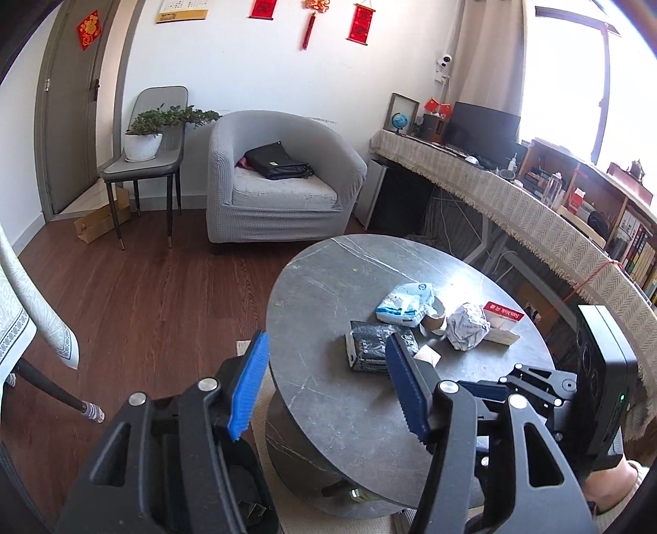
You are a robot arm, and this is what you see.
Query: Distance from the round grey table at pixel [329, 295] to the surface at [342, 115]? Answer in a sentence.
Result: A string stretched from the surface at [342, 115] to the round grey table at pixel [329, 295] would measure 1552 mm.
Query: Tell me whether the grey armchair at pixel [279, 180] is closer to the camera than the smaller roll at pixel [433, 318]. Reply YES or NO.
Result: NO
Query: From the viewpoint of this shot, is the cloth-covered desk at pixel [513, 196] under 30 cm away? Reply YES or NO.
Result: NO
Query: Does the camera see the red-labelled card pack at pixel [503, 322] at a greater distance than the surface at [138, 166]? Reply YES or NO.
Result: NO
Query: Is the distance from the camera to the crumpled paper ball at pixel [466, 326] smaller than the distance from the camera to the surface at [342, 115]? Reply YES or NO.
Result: YES
